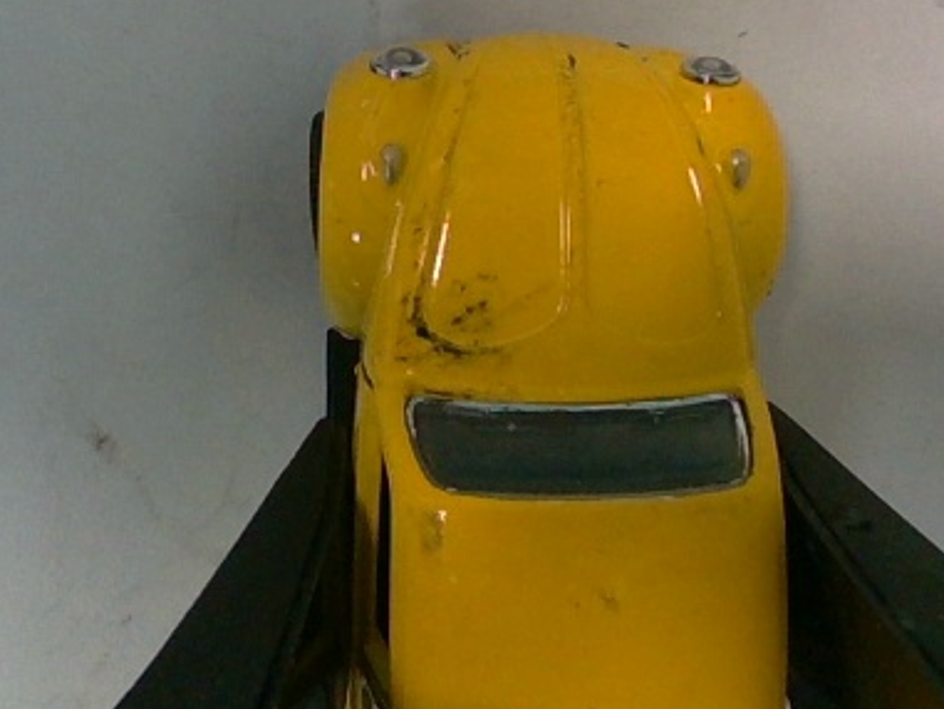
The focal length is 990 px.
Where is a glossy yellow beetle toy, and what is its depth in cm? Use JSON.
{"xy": [551, 214], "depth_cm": 8.4}
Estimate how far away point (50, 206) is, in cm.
11.0
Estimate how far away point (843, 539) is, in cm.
7.6
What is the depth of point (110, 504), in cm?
11.0
